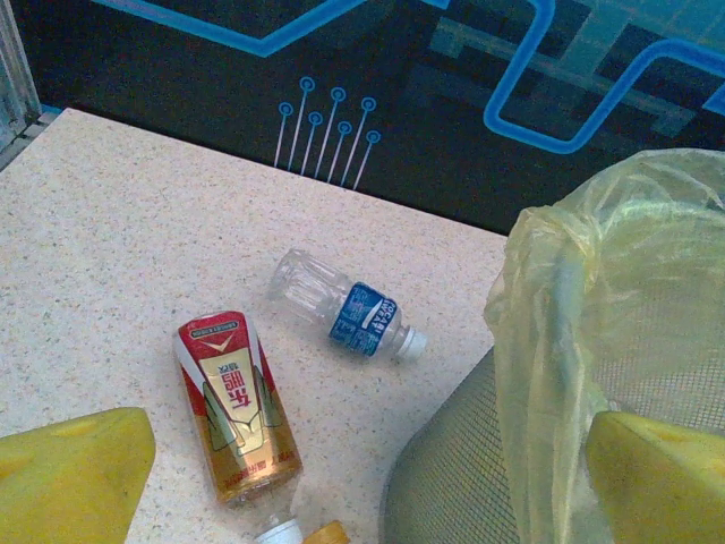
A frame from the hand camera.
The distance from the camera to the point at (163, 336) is 404 mm.
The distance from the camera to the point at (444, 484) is 260 mm.
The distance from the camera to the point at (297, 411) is 399 mm.
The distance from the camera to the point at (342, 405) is 414 mm.
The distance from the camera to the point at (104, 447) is 78 mm.
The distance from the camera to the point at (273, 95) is 515 mm.
